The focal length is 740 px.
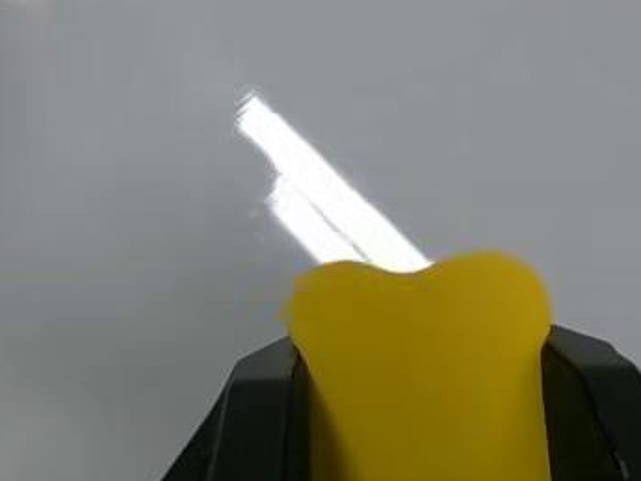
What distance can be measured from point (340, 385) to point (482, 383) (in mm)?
17

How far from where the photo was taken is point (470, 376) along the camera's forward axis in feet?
0.283

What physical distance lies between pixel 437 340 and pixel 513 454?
0.016m

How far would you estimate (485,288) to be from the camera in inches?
3.60

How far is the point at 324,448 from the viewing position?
8.4 cm

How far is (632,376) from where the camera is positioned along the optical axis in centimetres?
7.6

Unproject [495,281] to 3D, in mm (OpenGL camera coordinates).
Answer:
(22, -5, -92)

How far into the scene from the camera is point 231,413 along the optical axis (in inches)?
2.96

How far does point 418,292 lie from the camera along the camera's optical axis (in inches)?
3.61

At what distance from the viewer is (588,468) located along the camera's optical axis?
0.231ft

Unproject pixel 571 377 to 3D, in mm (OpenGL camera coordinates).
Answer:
(27, -15, -78)

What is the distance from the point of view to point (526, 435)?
8.3 cm

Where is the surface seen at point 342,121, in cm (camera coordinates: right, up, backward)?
(0.5, 2.5, -15.7)

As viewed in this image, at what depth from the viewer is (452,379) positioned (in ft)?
0.283
